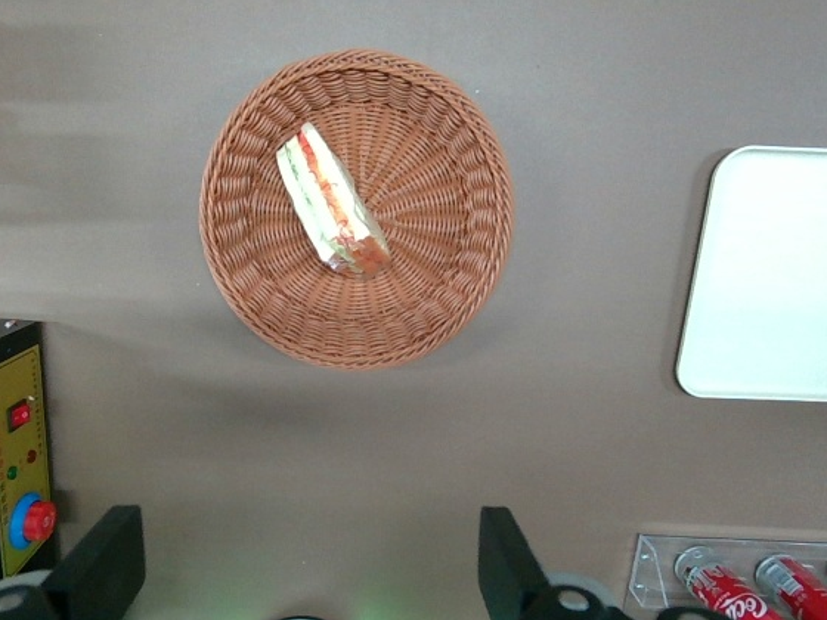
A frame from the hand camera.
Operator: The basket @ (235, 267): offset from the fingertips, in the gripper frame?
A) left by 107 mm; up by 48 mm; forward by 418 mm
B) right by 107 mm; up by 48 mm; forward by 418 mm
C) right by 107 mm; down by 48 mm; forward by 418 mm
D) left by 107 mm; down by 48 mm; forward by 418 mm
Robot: A)
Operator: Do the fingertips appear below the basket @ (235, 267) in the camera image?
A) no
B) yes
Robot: B)
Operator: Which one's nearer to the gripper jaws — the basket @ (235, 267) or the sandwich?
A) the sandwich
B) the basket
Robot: A)
